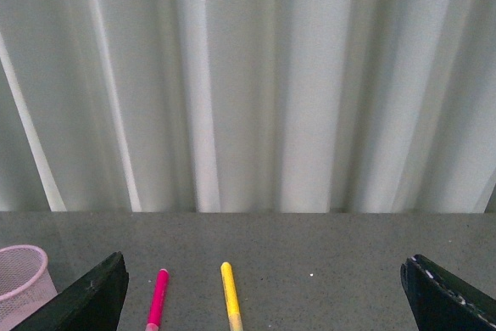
Prompt: How far should I advance the hand so its fingertips are level with the pink pen (mm)?
Response: about 241mm

Prompt: how far to strafe and how far to raise or lower to aim at the pink pen
[mm]
Response: 107mm to the left / 284mm down

